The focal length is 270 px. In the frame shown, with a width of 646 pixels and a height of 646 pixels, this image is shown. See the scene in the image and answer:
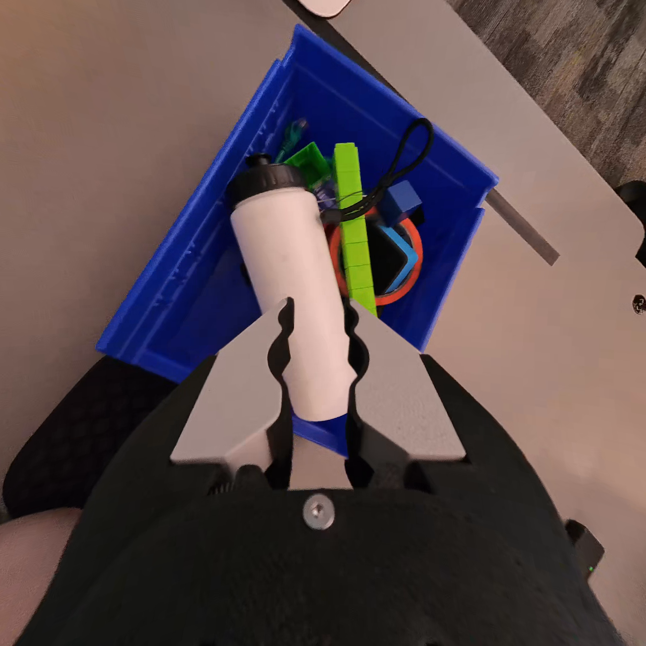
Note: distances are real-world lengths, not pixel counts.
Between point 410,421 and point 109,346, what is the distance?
0.637ft

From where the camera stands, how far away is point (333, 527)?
0.05m

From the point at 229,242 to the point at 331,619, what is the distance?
0.963ft

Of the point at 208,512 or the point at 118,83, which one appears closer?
the point at 208,512

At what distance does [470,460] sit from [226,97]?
38.4cm

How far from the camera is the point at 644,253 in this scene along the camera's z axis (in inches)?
22.46

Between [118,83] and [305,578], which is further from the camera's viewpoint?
[118,83]

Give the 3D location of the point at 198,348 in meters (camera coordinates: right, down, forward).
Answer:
(-0.128, 0.026, 0.278)

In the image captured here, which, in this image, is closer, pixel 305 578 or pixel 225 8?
pixel 305 578

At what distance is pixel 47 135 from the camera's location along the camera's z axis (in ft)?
0.83

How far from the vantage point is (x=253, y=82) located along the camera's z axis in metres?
0.30

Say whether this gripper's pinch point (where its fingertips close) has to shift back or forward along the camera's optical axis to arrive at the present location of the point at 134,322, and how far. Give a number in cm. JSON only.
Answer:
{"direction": "forward", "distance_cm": 3.8}

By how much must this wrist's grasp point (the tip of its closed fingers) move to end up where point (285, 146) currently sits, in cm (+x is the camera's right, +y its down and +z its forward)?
(-3.6, -16.3, 11.7)

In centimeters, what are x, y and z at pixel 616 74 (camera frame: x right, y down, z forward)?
(158.0, -134.1, 146.0)

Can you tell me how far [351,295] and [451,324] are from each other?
17.9 centimetres

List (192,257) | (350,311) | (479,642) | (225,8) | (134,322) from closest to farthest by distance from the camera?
(479,642) → (350,311) → (134,322) → (192,257) → (225,8)

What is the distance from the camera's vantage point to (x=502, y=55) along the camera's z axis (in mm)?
1290

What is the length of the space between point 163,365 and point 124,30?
13.30 inches

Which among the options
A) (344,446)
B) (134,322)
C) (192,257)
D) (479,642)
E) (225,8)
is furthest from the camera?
(225,8)

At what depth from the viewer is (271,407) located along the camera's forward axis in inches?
2.96

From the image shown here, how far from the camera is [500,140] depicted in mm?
377

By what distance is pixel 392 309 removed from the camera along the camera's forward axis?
0.30 metres

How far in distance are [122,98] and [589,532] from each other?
2.681 ft

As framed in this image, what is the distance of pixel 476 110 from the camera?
36.9 centimetres

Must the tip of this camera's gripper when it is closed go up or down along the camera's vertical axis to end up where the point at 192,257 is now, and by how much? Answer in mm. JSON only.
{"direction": "up", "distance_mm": 40}

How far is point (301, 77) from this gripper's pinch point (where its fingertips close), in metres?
0.22

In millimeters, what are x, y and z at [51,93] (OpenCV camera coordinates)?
(-256, -216, 255)
